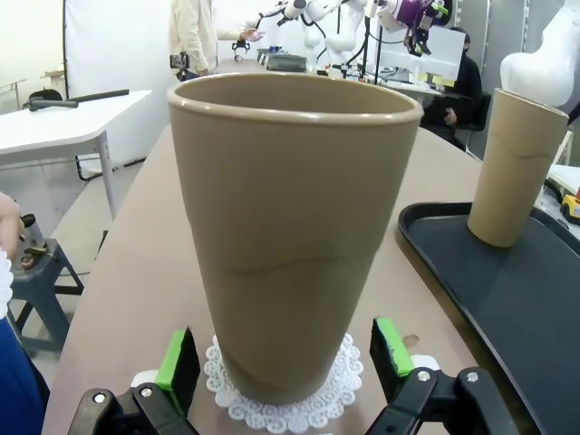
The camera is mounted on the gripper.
Q: Depth-wise, the spot at pixel column 425, row 100 or the spot at pixel column 245, row 324: which comes first?
A: spot at pixel column 245, row 324
Q: Along the viewing direction, how far away is the spot at pixel column 52, row 199? Answer in centimeters. Leave out the unit.
A: 215.5
Q: The spot at pixel column 139, row 83 from the spot at pixel column 33, row 255, distance? Answer in centimeters. Leave out the unit.
A: 181.1
Q: For this image, is the spot at pixel column 33, row 255 less than 50 centimeters away from the camera? Yes or no?
A: no
Q: I want the one farther from the camera, the spot at pixel column 362, row 372 or the spot at pixel column 139, row 83.
A: spot at pixel column 139, row 83
Q: Depth to the spot at pixel column 304, row 220, please. Answer in centimeters. Leave out the unit.
A: 8.8
